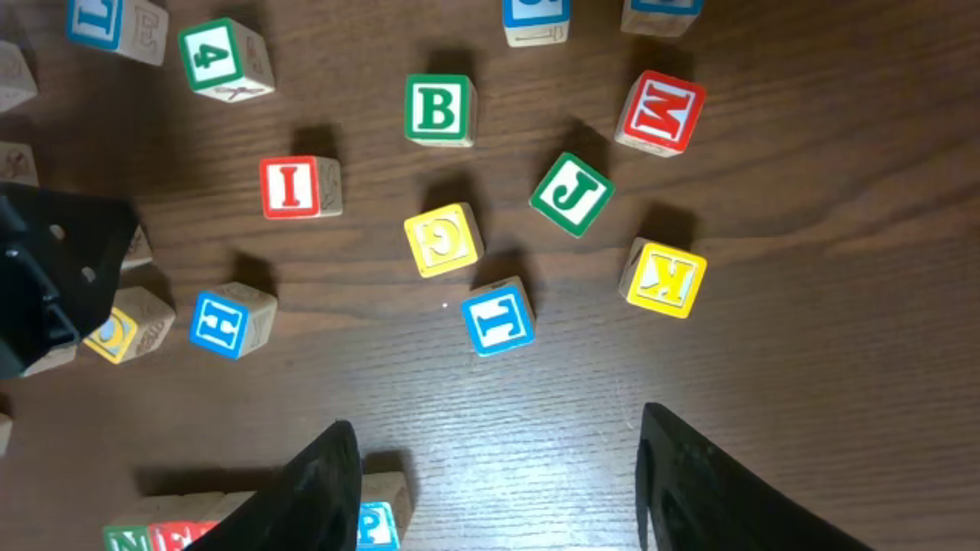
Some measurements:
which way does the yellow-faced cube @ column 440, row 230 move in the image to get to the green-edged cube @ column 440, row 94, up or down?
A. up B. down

A

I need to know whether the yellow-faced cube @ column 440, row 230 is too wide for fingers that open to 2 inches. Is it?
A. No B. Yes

A

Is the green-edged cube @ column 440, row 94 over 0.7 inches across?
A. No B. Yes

B

